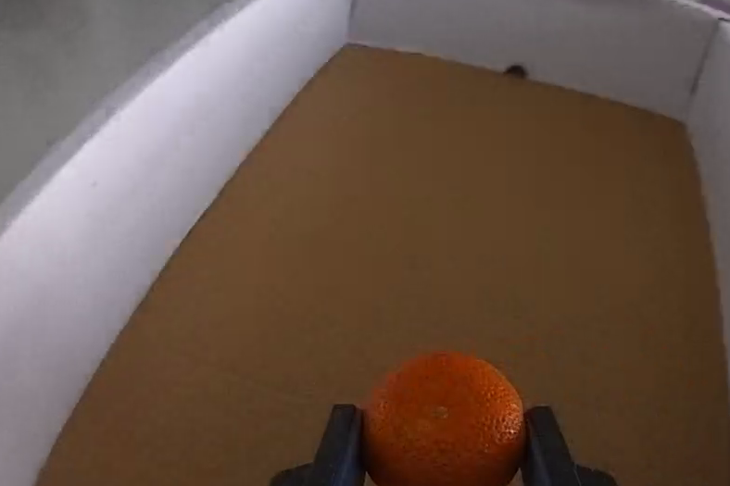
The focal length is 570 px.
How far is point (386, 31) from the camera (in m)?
0.421
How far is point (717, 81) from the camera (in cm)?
35.2
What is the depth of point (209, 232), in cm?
27.8
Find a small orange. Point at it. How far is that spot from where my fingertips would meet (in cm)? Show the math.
Where the fingertips would meet: at (437, 424), depth: about 13.1 cm
Small orange: at (444, 424), depth: about 10.4 cm
Forward = object depth - fingertip depth = 10.4 - 13.1 = -2.7 cm
Right of the fingertips: about 0.1 cm
Down from the fingertips: about -0.7 cm
Straight-line distance = sqrt(forward^2 + right^2 + down^2) = sqrt((-2.7)^2 + 0.1^2 + (-0.7)^2) = 2.8 cm
